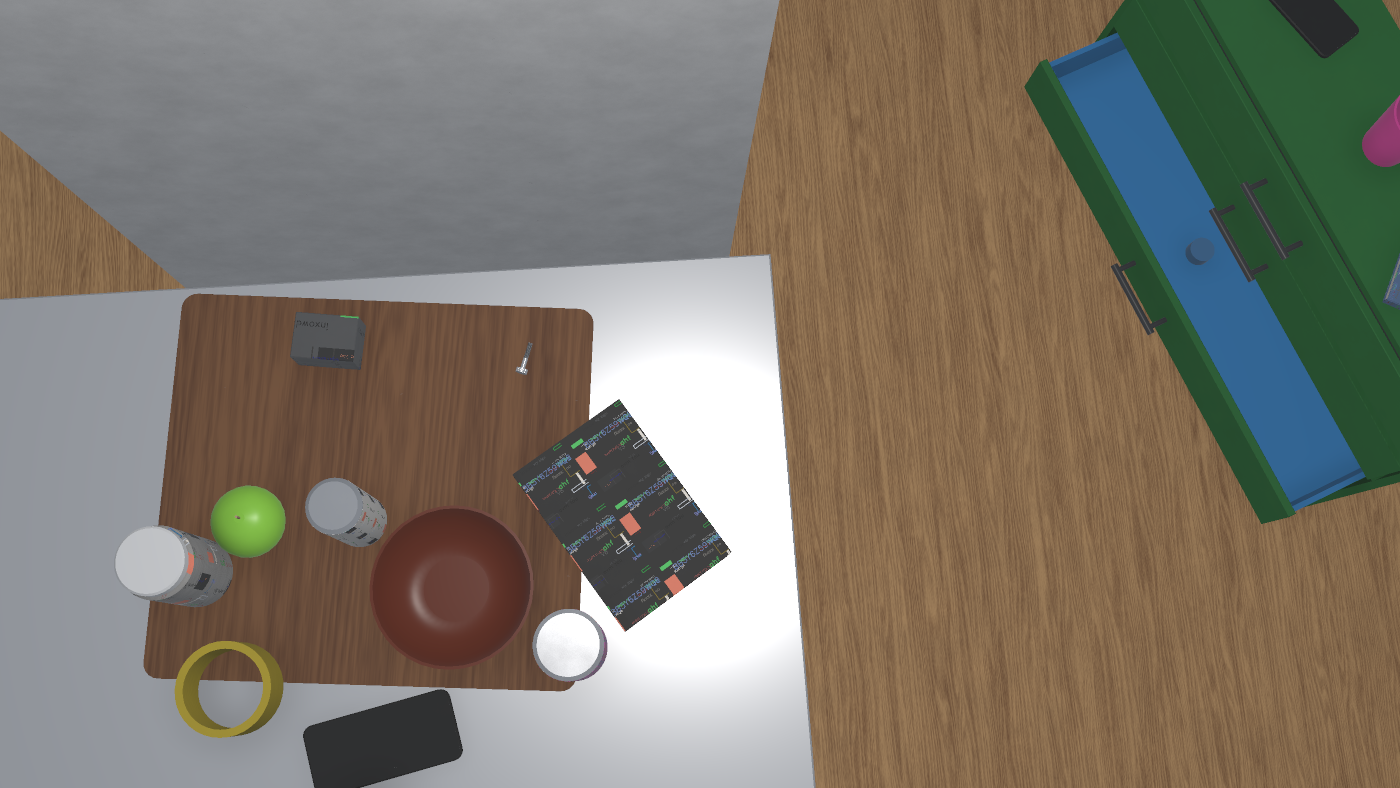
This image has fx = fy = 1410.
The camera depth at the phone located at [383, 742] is 1.39m.
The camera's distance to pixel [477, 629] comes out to 1.42m.
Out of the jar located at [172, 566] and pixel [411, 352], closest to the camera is the jar located at [172, 566].
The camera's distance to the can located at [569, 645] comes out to 1.30m.
